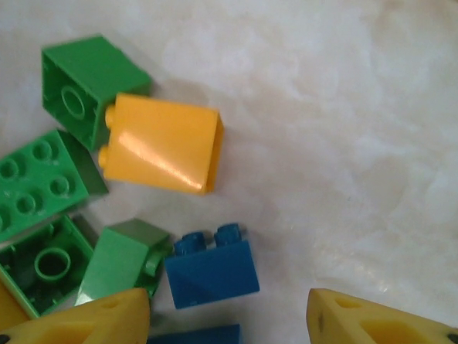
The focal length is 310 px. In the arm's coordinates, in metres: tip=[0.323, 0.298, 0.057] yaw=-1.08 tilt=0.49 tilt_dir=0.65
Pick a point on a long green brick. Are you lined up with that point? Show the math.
Long green brick: at (49, 175)
Going straight down, the gripper lands at: (232, 286)
Gap right in the picture: about -0.077 m
Gap up in the picture: about 0.042 m
Picture right, in the arm's axes = (cos(yaw), sin(yaw)) = (cos(-1.08), sin(-1.08)) = (0.471, -0.882)
Picture up, in the arm's axes = (-sin(yaw), cos(yaw)) = (0.882, 0.471)
Move = gap right * picture right + gap up * picture up = -0.077 * (0.471, -0.882) + 0.042 * (0.882, 0.471) = (0.001, 0.088) m
Goal = tip + move = (0.323, 0.298) + (0.001, 0.088) = (0.324, 0.386) m
Distance to move = sqrt(0.001^2 + 0.088^2) = 0.088 m
Lined up (within 0.02 m)? 0.088 >= 0.02, so no
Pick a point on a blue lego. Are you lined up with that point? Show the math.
Blue lego: at (205, 274)
Going straight down, the gripper lands at: (232, 286)
Gap right in the picture: about -0.010 m
Gap up in the picture: about 0.004 m
Picture right, in the arm's axes = (cos(yaw), sin(yaw)) = (cos(-1.08), sin(-1.08)) = (0.471, -0.882)
Picture up, in the arm's axes = (-sin(yaw), cos(yaw)) = (0.882, 0.471)
Move = gap right * picture right + gap up * picture up = -0.010 * (0.471, -0.882) + 0.004 * (0.882, 0.471) = (-0.001, 0.011) m
Goal = tip + move = (0.323, 0.298) + (-0.001, 0.011) = (0.322, 0.309) m
Distance to move = sqrt((-0.001)^2 + 0.011^2) = 0.011 m
Lined up (within 0.02 m)? 0.011 < 0.02, so yes
